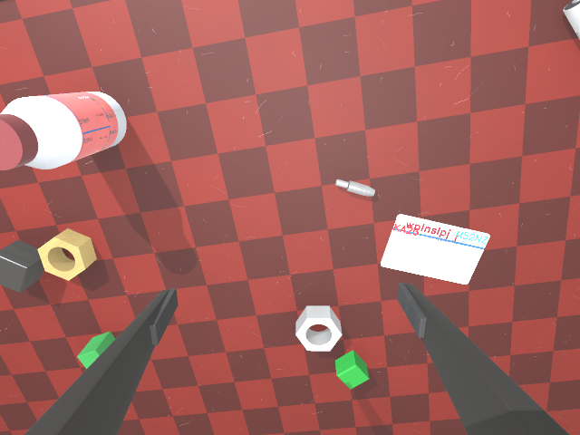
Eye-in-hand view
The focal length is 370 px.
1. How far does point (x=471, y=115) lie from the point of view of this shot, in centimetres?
~29.4 centimetres
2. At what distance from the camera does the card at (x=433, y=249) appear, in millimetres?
~337 millimetres
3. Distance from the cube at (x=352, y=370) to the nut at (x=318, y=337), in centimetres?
~4.5 centimetres
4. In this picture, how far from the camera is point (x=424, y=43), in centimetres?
~27.6 centimetres
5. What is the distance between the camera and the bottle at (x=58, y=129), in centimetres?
~22.8 centimetres
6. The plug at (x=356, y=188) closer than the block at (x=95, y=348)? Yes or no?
yes
